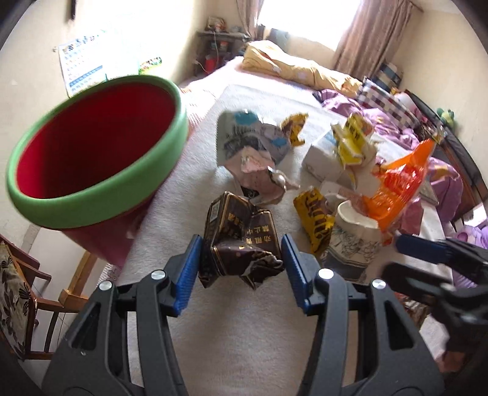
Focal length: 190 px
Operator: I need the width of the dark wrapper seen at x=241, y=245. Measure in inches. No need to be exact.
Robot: 2
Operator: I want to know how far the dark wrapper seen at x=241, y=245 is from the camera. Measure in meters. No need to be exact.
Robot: 0.10
